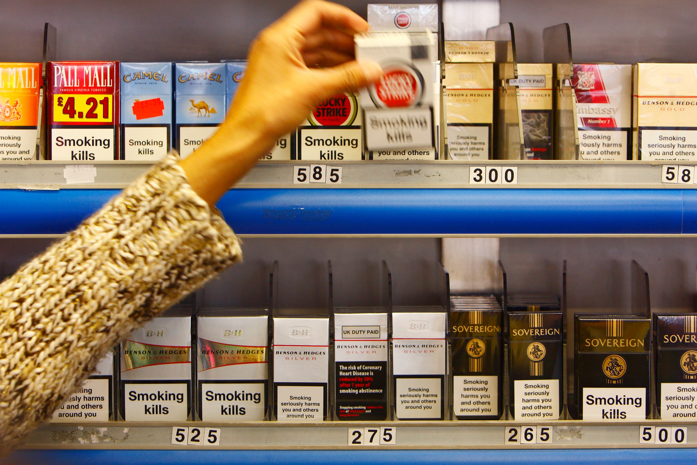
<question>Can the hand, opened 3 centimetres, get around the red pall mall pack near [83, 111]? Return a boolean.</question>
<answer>False</answer>
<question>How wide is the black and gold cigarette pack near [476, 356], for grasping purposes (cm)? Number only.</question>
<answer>4.1</answer>
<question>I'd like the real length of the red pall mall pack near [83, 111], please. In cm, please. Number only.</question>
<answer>8.0</answer>
